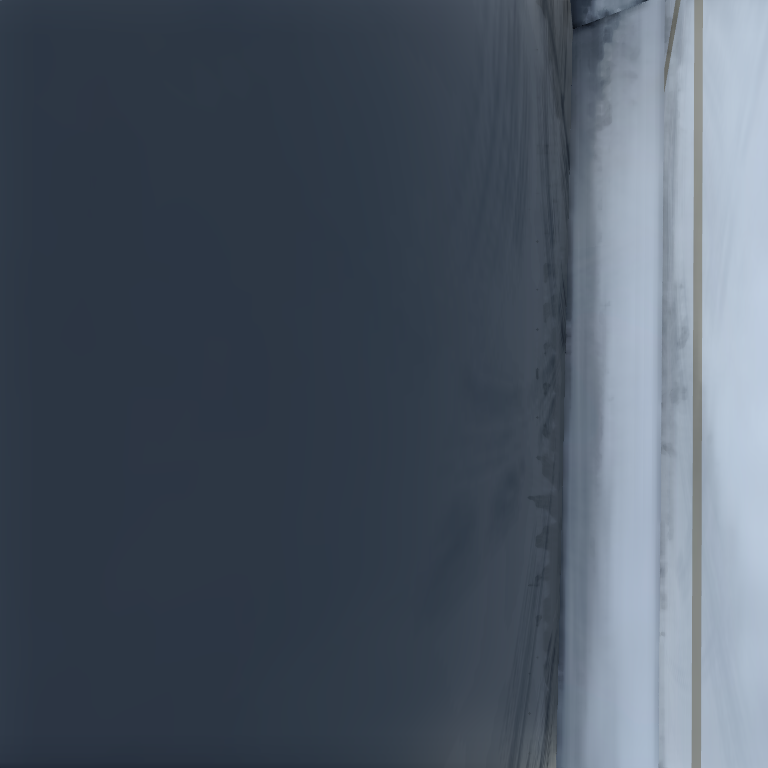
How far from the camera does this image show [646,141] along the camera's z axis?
2.491 ft

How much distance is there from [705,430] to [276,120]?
46.8cm

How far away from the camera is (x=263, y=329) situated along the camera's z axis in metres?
0.10

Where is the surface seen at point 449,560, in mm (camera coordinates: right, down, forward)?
(36, 97, 218)

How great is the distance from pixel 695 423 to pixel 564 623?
528 millimetres

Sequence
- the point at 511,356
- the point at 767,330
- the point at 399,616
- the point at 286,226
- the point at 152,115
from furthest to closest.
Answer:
the point at 511,356, the point at 767,330, the point at 399,616, the point at 286,226, the point at 152,115

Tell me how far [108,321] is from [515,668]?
0.47m

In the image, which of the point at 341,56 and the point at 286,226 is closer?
the point at 286,226

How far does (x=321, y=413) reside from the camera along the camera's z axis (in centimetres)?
11.9

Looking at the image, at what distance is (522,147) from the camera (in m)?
0.38

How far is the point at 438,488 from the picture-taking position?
0.665ft

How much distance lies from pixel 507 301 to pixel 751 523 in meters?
0.23

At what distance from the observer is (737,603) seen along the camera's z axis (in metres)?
0.29

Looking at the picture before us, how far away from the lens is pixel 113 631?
69 millimetres

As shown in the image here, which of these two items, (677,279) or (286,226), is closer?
(286,226)

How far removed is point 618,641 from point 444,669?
71.3cm

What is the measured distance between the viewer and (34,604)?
0.06m

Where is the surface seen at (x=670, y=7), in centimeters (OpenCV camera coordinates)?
(49.1, -64.6, 68.5)

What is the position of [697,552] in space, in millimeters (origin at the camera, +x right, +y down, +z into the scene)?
(330, 178, 421)

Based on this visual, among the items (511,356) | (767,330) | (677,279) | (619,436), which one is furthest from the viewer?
(619,436)

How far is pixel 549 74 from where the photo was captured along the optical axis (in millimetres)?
539

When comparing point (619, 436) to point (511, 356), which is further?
point (619, 436)

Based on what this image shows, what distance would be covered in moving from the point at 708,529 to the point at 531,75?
48.8cm
